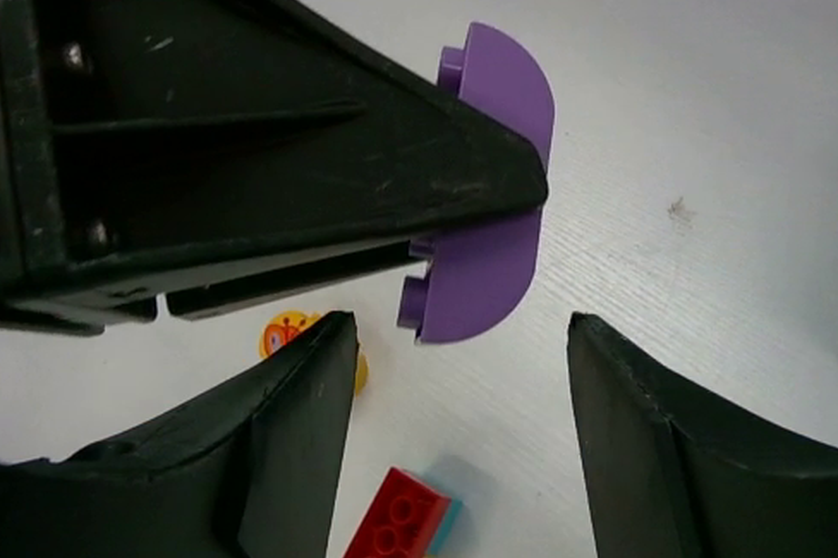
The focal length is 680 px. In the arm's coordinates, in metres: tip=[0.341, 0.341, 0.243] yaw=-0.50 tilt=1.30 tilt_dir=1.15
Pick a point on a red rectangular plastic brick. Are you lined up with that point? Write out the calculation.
Red rectangular plastic brick: pixel (387, 551)
Going straight down, the gripper lands at: (459, 327)
Offset right in the picture ≈ -0.100 m
Offset up in the picture ≈ -0.047 m
Picture right, in the arm's axes = (cos(yaw), sin(yaw)) = (cos(-0.50), sin(-0.50)) = (0.878, -0.479)
Picture up, in the arm's axes = (-sin(yaw), cos(yaw)) = (0.479, 0.878)
Move = offset right * picture right + offset up * picture up = -0.100 * (0.878, -0.479) + (-0.047) * (0.479, 0.878) = (-0.110, 0.007) m
Target = tip + move = (0.341, 0.341) + (-0.110, 0.007) = (0.231, 0.348) m
Length of the move = sqrt((-0.110)^2 + 0.007^2) = 0.110 m
Lined up (within 0.02 m)? 0.110 >= 0.02, so no
